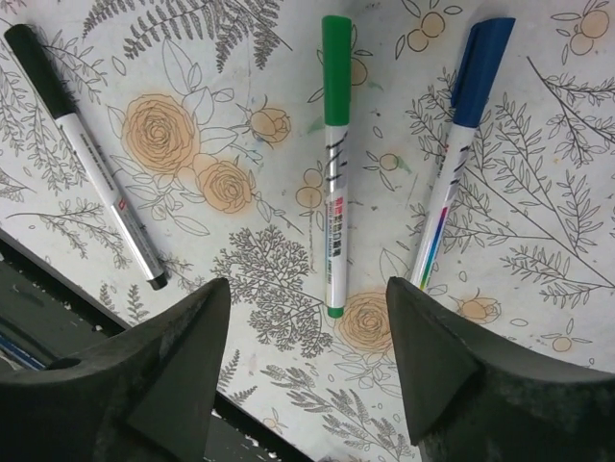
Is the short green marker cap at column 334, row 23 on the left or right of the gripper as seen in the photo?
[A] left
[B] right
B
Along the approach direction, how far is the short green marker cap at column 334, row 23 past the fingertips?
[A] 8.3 centimetres
[B] 18.6 centimetres
[C] 12.4 centimetres
[D] 27.8 centimetres
A
